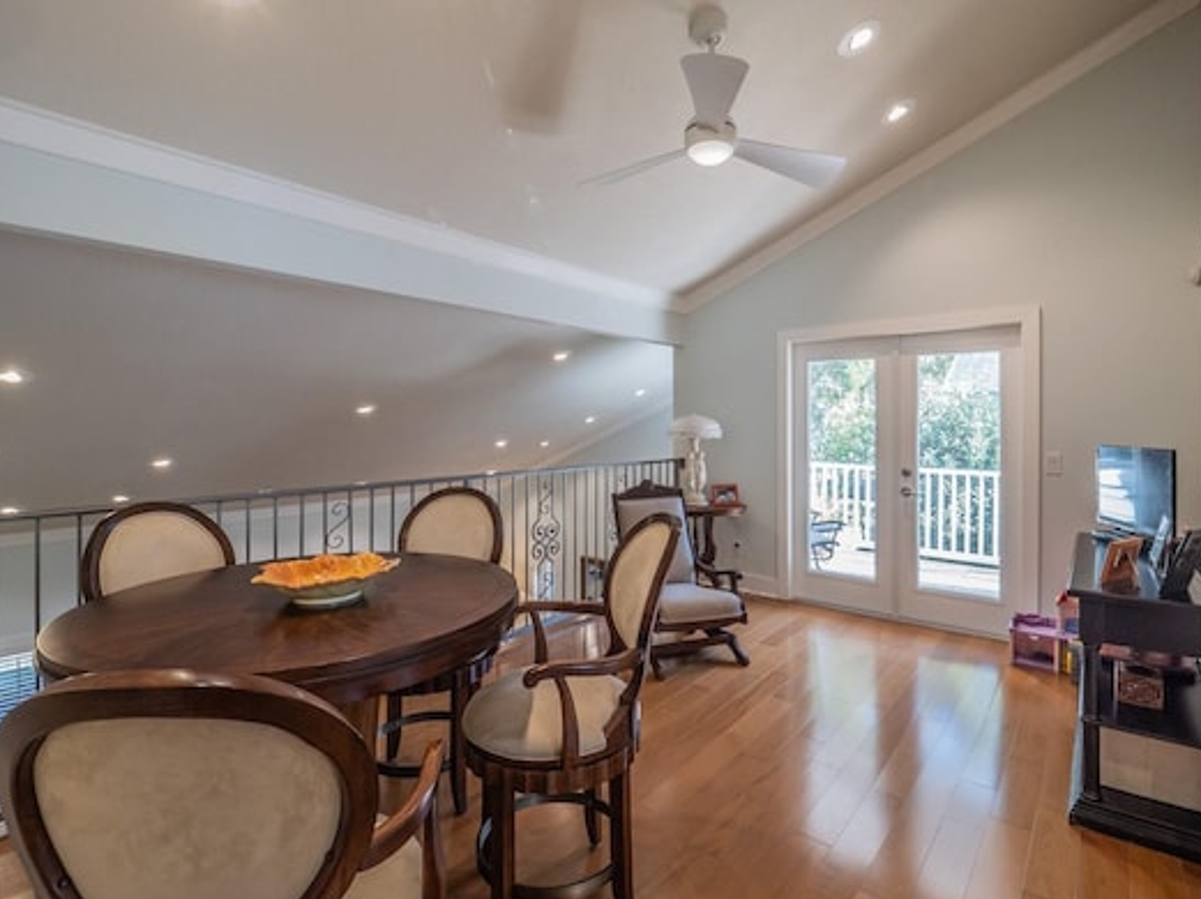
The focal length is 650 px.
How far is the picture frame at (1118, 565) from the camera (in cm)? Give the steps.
Edges: (1124, 537), (1119, 594)
Physical size ≈ 21.0 cm
Apparent size = √((1124 - 1119)² + (594 - 537)²) = 57 px
Distance = focal length × physical size / apparent size = 650 × 21.0 / 57 = 239.5 cm
